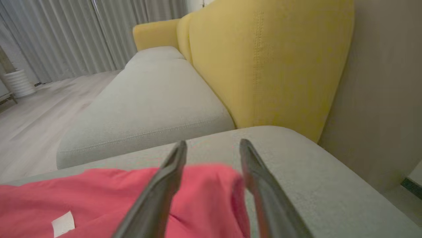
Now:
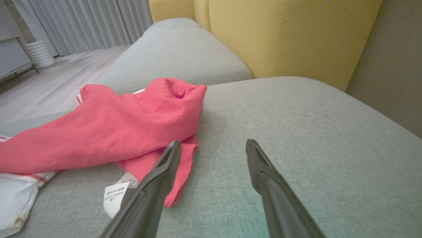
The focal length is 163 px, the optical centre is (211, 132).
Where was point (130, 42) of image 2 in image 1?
[115, 68]
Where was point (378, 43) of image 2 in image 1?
[350, 87]
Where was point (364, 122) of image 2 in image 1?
[339, 203]
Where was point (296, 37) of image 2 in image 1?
[270, 87]
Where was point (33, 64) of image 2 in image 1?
[12, 94]
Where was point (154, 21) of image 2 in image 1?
[138, 50]
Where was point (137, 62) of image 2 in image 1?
[113, 109]
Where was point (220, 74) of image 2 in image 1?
[198, 122]
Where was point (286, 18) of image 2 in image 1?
[257, 71]
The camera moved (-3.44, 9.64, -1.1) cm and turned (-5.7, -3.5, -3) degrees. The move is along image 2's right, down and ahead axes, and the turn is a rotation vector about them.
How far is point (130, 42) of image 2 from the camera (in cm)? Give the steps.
In image 1: (115, 68)
Lens distortion: small
With the camera's turn undone = (115, 68) rotated by (5.7, 3.5, 3) degrees = (128, 46)
Parallax in y = 46 − 42 = 4 px, too small to triangulate
Estimated depth ≈ 307.1 cm
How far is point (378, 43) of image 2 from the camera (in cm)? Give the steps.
In image 1: (350, 87)
Lens distortion: too large to triangulate
Estimated depth ≈ 42.6 cm
